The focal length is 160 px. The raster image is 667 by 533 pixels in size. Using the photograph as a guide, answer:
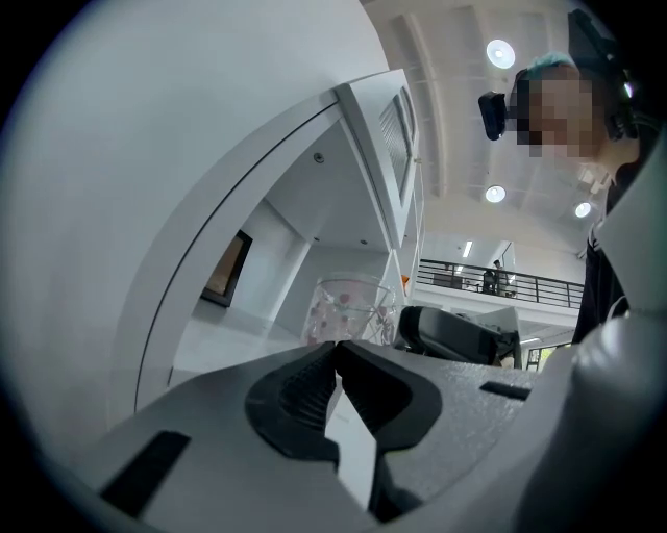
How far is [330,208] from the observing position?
264 mm

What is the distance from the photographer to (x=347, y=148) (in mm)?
153

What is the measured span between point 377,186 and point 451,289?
174.50 inches

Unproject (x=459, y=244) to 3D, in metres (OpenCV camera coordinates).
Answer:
(3.807, -0.655, 4.107)

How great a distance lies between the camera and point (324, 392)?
0.09m

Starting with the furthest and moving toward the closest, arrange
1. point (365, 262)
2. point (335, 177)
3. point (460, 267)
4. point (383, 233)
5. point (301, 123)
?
point (460, 267), point (365, 262), point (383, 233), point (335, 177), point (301, 123)

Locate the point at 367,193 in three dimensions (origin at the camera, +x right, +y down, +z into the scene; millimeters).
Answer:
(44, -100, 204)

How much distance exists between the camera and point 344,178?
0.640 feet

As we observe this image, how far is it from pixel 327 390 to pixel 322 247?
352mm

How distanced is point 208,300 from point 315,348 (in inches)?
9.01

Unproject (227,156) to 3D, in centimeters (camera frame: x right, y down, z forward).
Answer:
(-5.5, -5.6, 6.2)

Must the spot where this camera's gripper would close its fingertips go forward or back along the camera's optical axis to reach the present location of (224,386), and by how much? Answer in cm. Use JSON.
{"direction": "back", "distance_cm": 6.4}

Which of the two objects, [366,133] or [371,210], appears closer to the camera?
[366,133]

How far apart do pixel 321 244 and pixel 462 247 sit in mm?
5362

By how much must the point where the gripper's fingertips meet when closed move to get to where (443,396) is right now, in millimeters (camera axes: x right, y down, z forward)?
(31, -6, -70)

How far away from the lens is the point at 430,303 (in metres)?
3.68

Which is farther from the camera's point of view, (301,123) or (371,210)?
(371,210)

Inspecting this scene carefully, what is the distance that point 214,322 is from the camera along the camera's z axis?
0.15m

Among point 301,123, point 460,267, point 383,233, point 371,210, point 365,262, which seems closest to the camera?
point 301,123

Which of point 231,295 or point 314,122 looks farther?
point 231,295

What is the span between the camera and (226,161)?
6.2cm

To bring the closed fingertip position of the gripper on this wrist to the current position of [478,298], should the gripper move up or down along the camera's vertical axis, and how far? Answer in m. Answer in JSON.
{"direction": "down", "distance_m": 0.767}

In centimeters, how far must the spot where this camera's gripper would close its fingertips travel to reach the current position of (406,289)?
56.1

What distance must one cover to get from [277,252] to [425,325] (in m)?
0.36

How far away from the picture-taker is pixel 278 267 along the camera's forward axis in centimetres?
38.3

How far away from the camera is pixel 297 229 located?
38.0 cm

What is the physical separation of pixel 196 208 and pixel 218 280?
231mm
